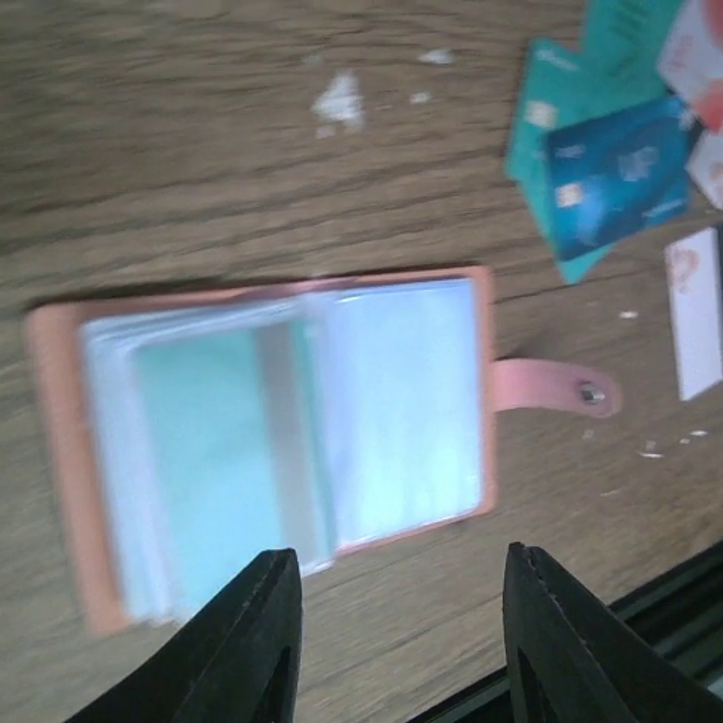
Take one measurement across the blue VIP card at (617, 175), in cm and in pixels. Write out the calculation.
True size: about 5.3 cm
Edge pixels: (600, 118), (635, 231)
Size in pixels = sqrt((635 - 600)^2 + (231 - 118)^2) = 118 px
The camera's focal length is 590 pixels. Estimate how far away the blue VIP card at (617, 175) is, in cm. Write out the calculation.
Distance from the camera = focal length * true size / size in pixels = 590 * 5.3 / 118 = 26.5 cm
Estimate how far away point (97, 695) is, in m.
0.193
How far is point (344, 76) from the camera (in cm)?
19.6
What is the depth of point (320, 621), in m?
0.230
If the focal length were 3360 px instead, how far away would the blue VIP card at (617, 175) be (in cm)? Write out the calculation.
Distance from the camera = focal length * true size / size in pixels = 3360 * 5.3 / 118 = 150.9 cm
